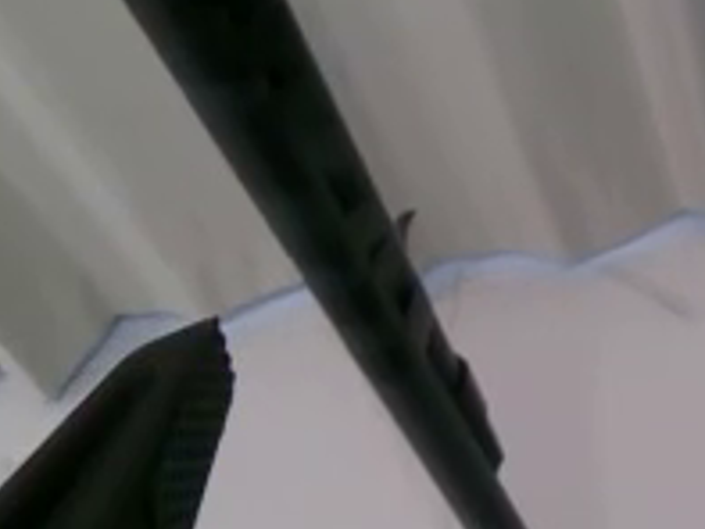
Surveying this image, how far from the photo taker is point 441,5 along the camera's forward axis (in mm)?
1033

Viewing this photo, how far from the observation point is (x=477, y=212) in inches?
47.51

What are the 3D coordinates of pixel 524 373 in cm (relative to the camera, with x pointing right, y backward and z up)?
(16.8, -112.3, -10.7)

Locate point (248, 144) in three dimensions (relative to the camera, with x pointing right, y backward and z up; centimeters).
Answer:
(-2.8, -35.7, 3.4)

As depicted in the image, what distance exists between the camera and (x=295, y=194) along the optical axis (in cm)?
37.1

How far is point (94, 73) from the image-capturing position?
1.11 m

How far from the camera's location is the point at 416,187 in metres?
1.20

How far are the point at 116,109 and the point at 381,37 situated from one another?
0.824 ft

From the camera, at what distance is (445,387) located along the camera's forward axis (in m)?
0.45

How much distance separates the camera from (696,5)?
96.0 cm

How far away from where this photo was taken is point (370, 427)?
114.7 cm

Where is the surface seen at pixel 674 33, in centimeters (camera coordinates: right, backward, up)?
(27.8, -99.4, 20.0)

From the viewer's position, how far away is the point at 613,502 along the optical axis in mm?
980

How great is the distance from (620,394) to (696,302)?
12.7cm
